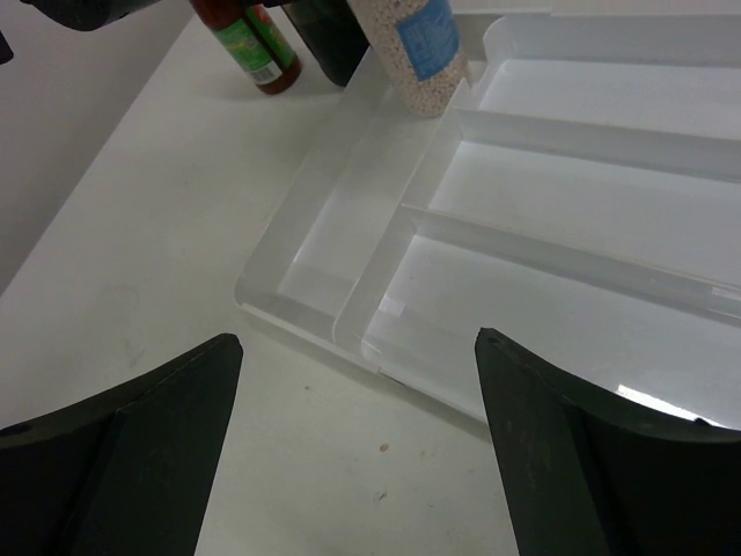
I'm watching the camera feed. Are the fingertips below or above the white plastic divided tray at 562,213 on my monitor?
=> below
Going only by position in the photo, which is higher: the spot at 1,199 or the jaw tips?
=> the spot at 1,199
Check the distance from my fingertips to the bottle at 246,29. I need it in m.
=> 0.371m
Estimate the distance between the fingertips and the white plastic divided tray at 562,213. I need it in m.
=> 0.194m
